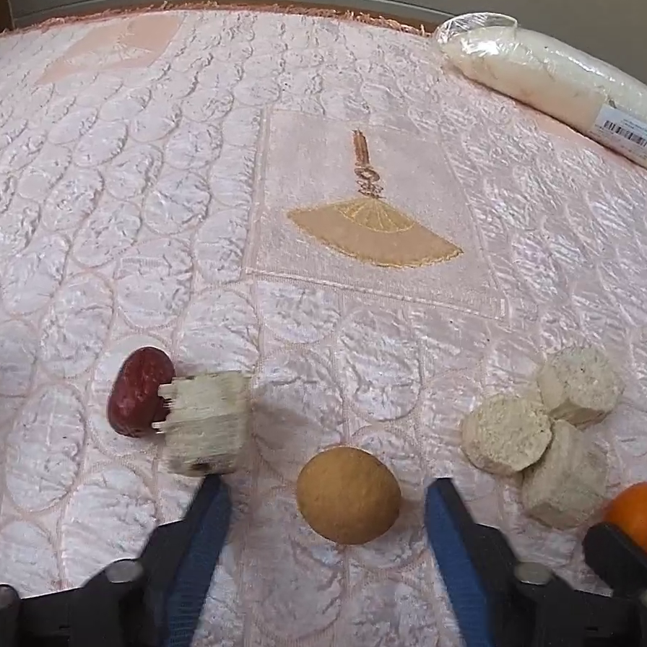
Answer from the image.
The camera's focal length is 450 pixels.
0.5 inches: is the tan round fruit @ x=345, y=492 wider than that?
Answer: Yes
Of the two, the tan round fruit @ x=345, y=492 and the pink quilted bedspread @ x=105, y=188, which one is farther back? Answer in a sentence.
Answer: The pink quilted bedspread lies farther out.
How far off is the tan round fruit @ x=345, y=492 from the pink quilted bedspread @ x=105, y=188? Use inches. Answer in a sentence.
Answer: I get 6.8 inches.
